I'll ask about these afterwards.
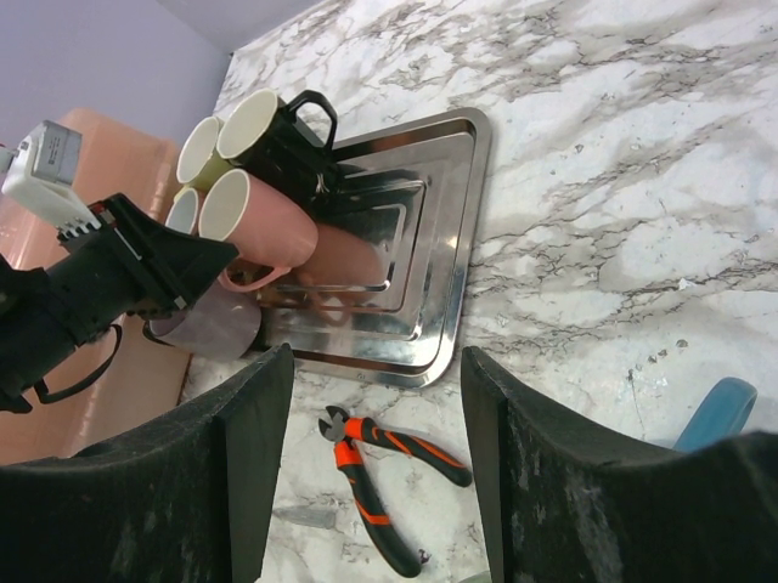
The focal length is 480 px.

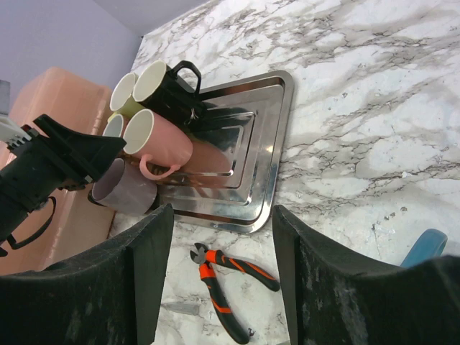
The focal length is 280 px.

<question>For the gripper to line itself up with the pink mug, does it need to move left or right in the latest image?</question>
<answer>left</answer>
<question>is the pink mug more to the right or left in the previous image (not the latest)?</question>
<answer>left</answer>
